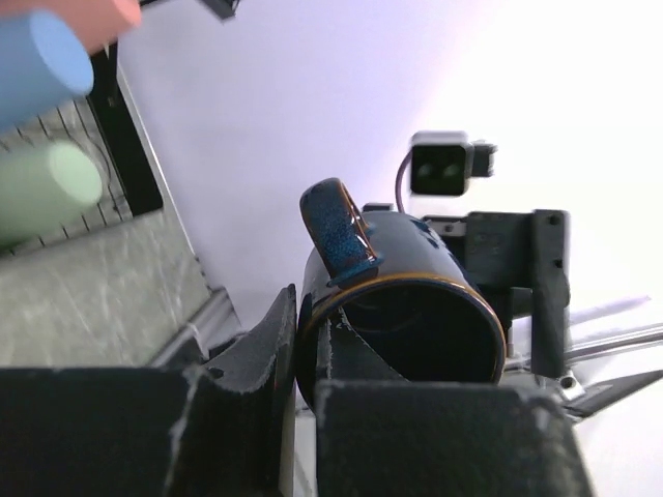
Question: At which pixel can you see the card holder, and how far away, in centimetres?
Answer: I can't find the card holder in this picture.

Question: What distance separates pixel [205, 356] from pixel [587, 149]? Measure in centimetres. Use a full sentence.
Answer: Measured in 3D, the distance from pixel [205, 356] to pixel [587, 149] is 79.4 centimetres.

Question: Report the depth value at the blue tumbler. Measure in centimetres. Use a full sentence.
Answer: The blue tumbler is at a depth of 28.6 centimetres.

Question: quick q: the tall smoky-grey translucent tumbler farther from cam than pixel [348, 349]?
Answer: The camera can't see the tall smoky-grey translucent tumbler from here.

